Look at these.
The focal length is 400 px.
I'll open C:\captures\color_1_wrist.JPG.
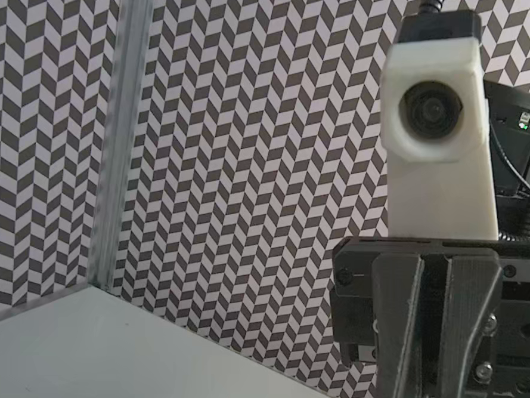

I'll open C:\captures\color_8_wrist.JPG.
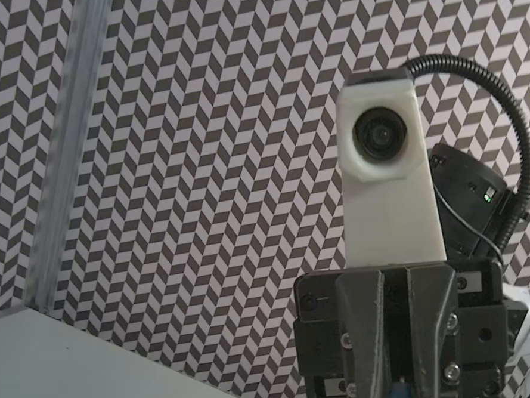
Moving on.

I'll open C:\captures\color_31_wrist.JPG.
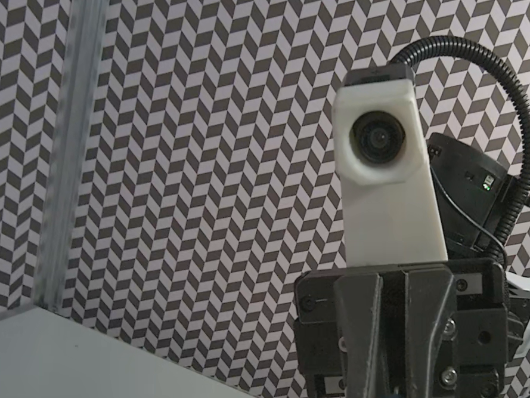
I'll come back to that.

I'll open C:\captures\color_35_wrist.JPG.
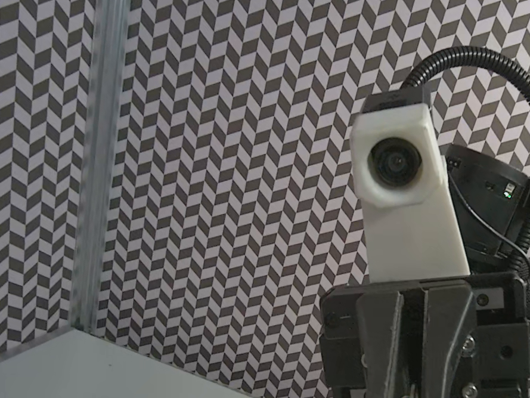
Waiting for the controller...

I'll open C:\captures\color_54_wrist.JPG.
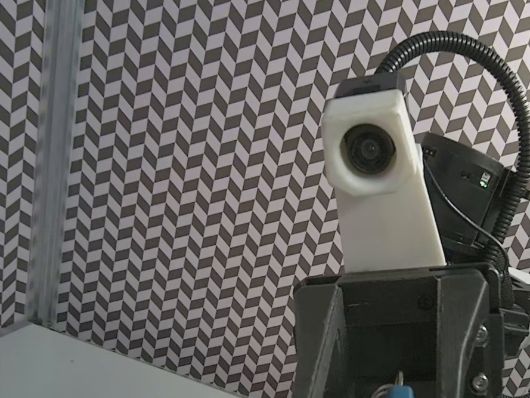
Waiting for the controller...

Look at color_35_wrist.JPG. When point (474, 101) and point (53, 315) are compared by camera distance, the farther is point (53, 315).
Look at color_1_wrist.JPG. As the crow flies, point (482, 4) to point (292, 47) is 301 millimeters.
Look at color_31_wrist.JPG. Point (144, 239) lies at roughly 838 millimeters from the camera.
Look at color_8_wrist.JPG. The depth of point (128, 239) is 846 millimeters.
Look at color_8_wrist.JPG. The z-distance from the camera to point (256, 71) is 746 millimeters.
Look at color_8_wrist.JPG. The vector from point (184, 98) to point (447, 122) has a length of 444 millimeters.
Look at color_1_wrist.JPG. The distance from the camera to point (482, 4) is 596 millimeters.
